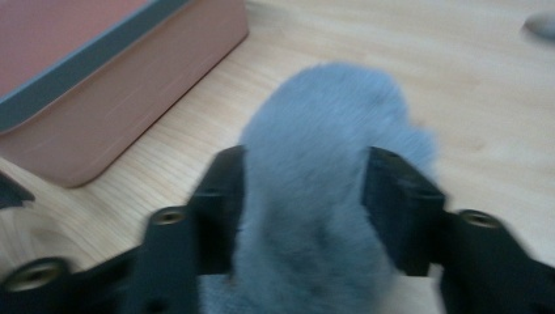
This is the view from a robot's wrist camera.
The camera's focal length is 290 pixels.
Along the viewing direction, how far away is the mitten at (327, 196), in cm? 16.7 cm
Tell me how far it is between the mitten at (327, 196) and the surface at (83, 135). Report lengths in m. 0.175 m
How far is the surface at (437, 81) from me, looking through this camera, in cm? 24.6 cm
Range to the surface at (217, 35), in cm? 27.4 cm
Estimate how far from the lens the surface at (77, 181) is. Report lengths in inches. 8.5 in
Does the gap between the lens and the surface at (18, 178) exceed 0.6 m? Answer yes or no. No
